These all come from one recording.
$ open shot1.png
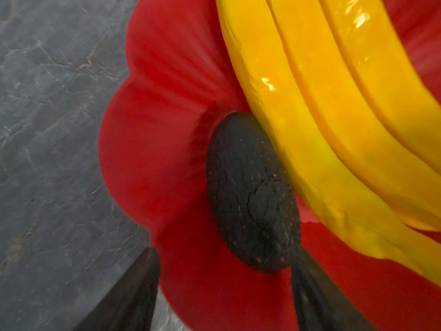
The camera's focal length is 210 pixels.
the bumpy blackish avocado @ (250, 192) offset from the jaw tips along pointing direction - 29 mm
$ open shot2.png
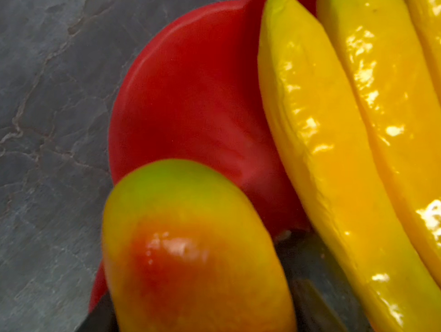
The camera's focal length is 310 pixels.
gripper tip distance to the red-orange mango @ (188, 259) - 35 mm
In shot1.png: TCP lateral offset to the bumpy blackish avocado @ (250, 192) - 19 mm right
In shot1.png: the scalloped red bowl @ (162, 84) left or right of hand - Left
